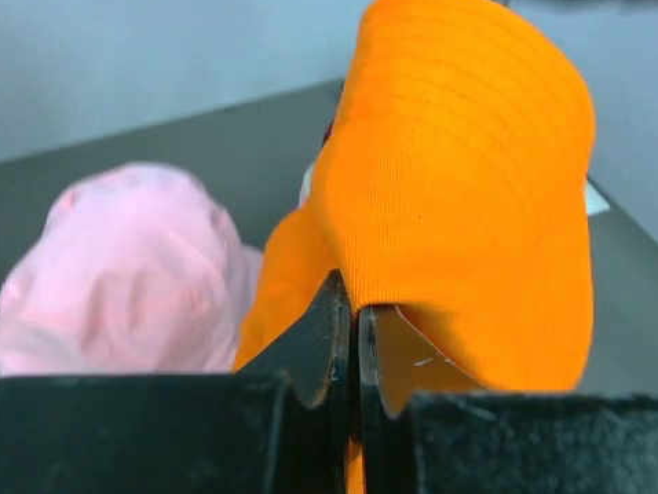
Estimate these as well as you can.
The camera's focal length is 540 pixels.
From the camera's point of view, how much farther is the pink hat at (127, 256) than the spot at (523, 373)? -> 188 mm
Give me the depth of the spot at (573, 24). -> 779 mm
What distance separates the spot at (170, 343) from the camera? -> 345 mm
